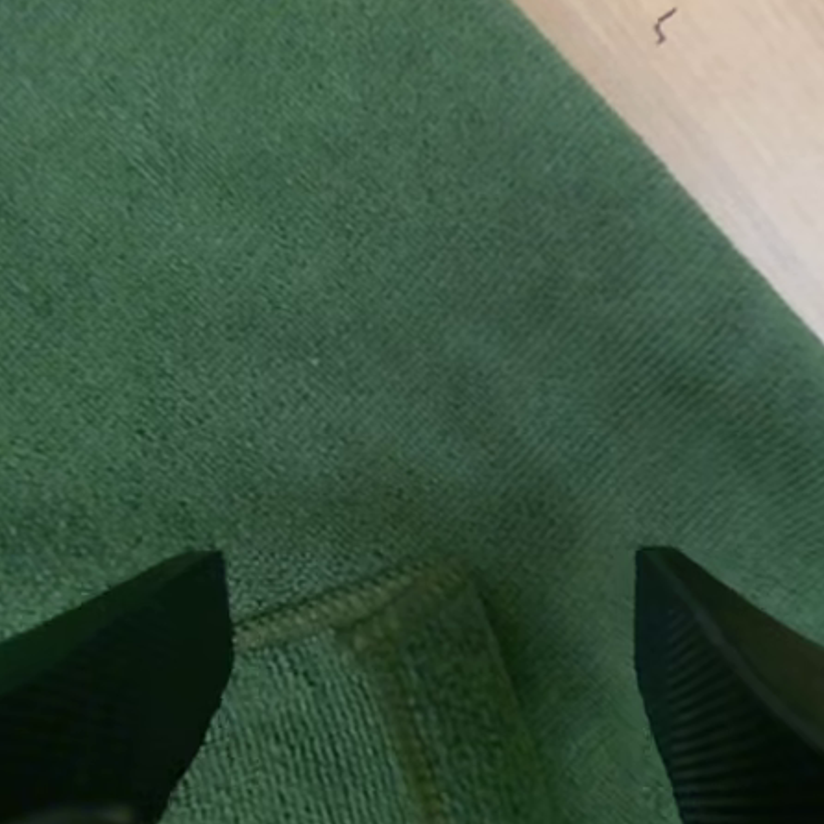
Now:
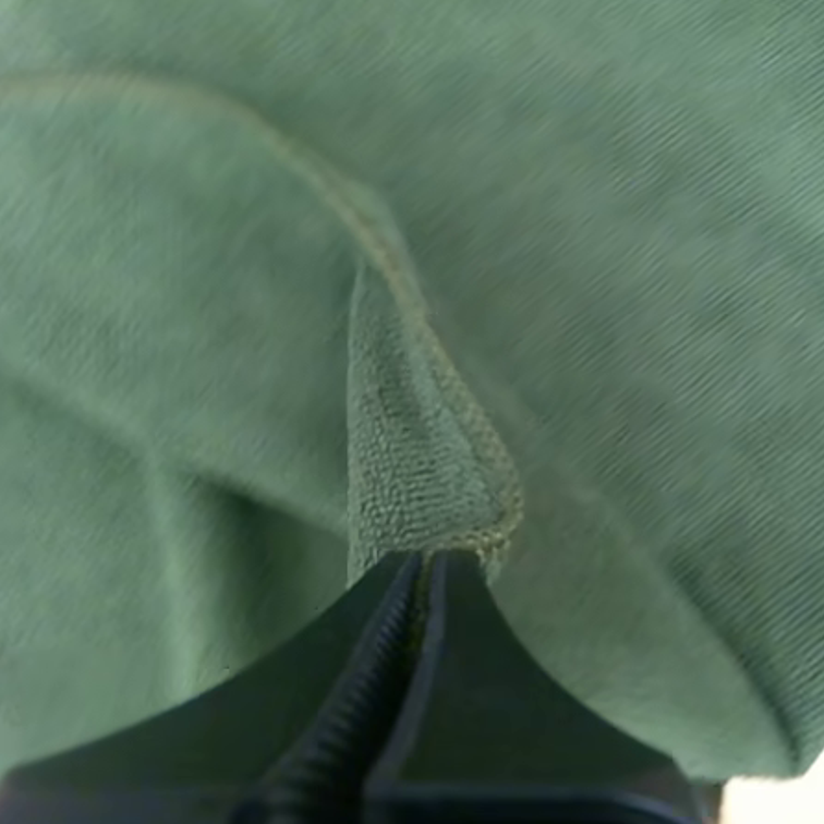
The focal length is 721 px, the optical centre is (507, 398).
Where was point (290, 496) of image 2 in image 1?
out of view
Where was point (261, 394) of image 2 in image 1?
out of view
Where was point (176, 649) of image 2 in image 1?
out of view
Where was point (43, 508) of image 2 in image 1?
out of view
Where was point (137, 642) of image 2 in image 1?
out of view
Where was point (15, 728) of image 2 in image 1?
out of view
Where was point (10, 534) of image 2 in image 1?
out of view
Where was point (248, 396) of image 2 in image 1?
out of view
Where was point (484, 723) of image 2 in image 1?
on the gripper
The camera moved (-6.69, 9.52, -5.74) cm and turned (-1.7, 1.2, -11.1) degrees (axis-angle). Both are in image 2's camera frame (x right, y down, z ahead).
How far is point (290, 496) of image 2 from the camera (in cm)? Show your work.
In image 1: out of view, so can't triangulate
Estimated depth ~ 18.6 cm
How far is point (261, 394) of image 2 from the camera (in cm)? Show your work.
In image 1: out of view, so can't triangulate
Estimated depth ~ 18.9 cm
